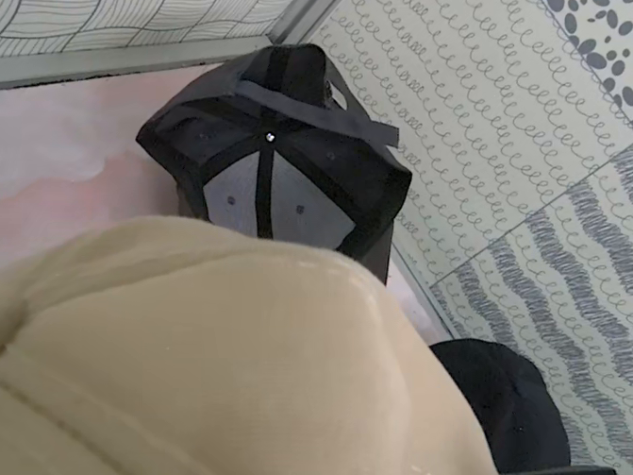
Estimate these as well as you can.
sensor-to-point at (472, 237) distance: 28.6 inches
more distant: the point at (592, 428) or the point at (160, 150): The point at (592, 428)
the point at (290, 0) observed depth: 29.0 inches
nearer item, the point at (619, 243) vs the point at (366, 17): The point at (619, 243)
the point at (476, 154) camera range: 27.4 inches
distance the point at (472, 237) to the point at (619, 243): 6.4 inches
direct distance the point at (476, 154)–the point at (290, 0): 10.9 inches
